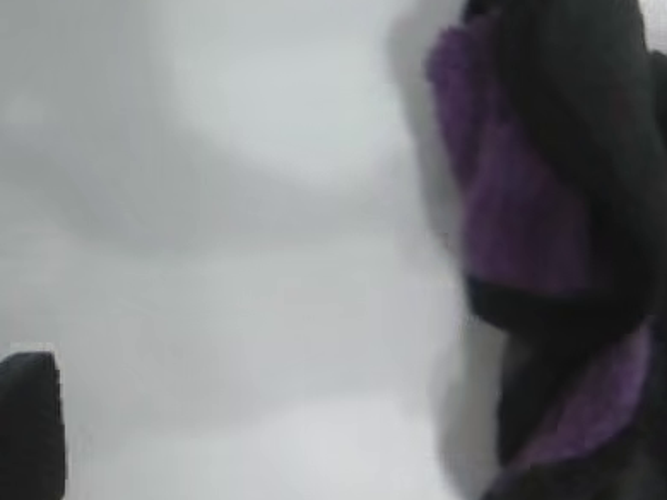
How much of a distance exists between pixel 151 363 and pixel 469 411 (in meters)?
0.073

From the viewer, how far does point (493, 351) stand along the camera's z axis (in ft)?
0.631

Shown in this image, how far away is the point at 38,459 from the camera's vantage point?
114mm

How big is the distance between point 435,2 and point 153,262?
0.279 feet

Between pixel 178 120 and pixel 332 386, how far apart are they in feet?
0.224

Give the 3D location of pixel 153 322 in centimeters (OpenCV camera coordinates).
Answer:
(-4.1, 1.6, 20.3)

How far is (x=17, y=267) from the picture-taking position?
202 mm

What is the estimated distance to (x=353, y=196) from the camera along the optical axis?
0.628ft

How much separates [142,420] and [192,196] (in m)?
0.054

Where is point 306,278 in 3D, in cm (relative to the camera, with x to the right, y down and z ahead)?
(-0.6, 0.6, 19.6)

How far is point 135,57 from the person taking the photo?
188mm

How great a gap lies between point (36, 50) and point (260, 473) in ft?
0.350

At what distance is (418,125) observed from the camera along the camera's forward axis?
188mm

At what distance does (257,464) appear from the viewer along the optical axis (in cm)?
20.5

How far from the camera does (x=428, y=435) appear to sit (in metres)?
0.197

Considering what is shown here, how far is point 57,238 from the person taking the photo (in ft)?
0.656

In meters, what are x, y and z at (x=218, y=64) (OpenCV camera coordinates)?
(-0.025, -0.040, 0.188)
